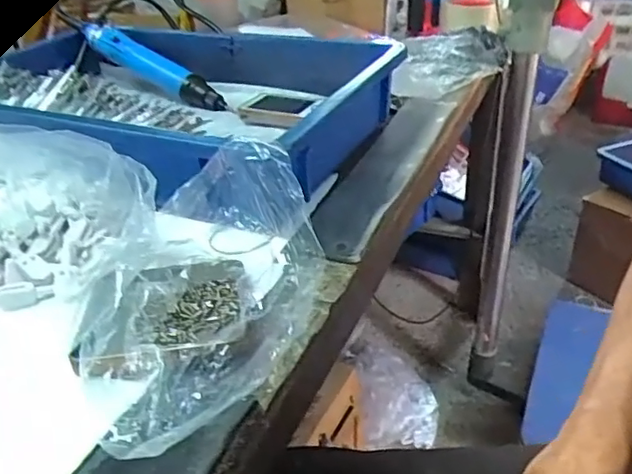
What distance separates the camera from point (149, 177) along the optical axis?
418 millimetres

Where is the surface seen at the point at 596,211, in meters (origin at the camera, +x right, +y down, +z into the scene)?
(0.665, -0.060, 1.437)

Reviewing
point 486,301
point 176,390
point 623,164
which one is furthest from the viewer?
point 623,164

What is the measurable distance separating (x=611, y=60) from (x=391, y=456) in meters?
2.35

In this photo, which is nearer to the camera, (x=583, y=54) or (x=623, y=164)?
(x=623, y=164)

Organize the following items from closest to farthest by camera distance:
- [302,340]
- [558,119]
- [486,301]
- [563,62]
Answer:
1. [302,340]
2. [486,301]
3. [563,62]
4. [558,119]

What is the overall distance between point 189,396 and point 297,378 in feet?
0.23

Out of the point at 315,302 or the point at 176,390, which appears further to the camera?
the point at 315,302

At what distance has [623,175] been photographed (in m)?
1.46

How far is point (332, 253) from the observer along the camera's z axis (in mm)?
433

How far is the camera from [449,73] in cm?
79.0

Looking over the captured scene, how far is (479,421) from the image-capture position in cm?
116.1

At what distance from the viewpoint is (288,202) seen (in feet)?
1.30

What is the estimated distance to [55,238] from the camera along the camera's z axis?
0.45 metres

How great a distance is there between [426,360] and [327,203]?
0.90 m

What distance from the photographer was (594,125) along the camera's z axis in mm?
2571

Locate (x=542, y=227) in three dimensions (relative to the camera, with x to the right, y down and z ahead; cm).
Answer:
(66.6, -2.8, 178.0)

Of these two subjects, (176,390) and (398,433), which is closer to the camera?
(176,390)

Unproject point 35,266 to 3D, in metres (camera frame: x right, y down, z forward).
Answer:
(-0.193, 0.020, 0.417)

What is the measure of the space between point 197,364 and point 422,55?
560 mm

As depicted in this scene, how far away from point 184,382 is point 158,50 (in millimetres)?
601

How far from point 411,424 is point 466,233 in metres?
0.44

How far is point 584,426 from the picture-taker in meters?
0.24
